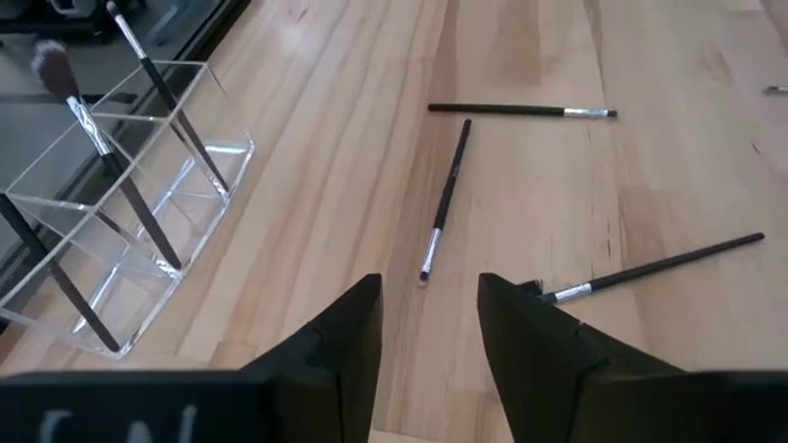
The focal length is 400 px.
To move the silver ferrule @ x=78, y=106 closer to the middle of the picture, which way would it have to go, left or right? right
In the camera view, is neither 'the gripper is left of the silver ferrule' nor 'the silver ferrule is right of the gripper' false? no
